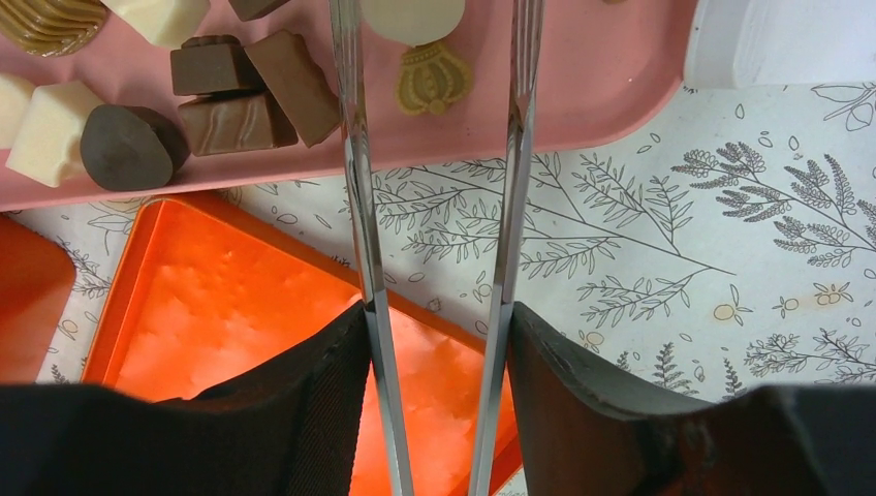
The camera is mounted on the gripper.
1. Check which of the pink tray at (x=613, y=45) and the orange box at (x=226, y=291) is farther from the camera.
The orange box is more distant.
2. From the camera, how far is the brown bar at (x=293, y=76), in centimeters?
The depth is 14.3 cm.
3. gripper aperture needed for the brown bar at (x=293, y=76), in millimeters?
Best guess: 18 mm.
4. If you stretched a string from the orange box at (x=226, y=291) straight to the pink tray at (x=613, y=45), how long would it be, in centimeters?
Around 18.6 cm.
